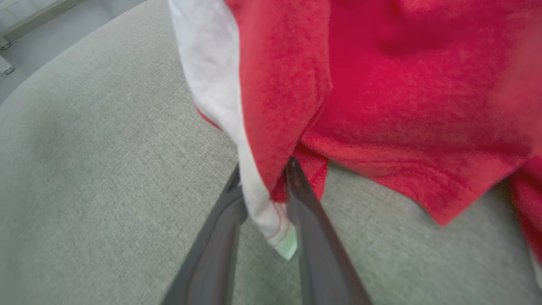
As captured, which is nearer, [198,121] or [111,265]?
[111,265]

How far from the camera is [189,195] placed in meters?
0.125

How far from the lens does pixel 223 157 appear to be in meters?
0.135

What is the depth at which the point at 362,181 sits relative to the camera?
0.110 m

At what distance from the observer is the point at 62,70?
24.4 centimetres

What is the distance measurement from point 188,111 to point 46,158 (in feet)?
0.434

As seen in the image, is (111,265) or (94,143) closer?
(111,265)

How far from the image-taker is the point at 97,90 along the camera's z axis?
206mm

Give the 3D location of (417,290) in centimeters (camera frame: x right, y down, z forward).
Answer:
(6.2, 5.9, 8.3)

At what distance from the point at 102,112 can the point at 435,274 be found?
258 millimetres

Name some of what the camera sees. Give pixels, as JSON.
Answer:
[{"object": "garment", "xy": [381, 106]}]

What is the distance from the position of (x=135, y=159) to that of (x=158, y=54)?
133 mm

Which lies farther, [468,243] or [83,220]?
[83,220]

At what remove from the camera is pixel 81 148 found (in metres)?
0.166

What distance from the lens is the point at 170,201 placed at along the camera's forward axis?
0.413ft

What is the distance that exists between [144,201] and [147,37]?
0.222 meters

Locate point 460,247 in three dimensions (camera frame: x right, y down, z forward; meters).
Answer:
(0.085, 0.044, 0.088)

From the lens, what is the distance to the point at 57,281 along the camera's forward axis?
11.5 centimetres
